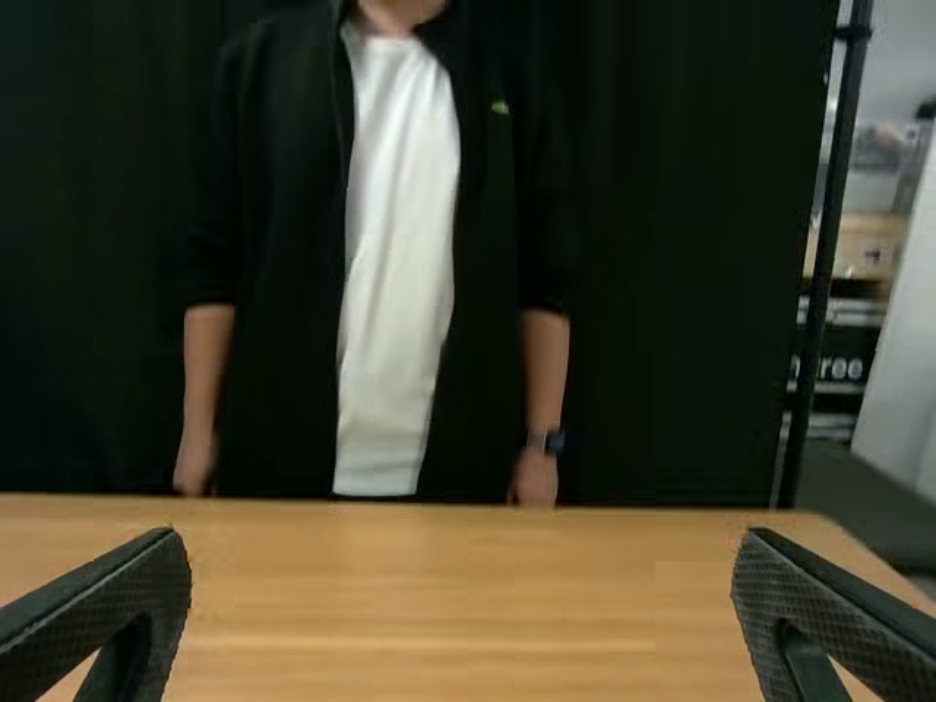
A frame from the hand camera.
The width of the white shirt is 131 mm.
A ruler laid along the white shirt would read about 571 mm.
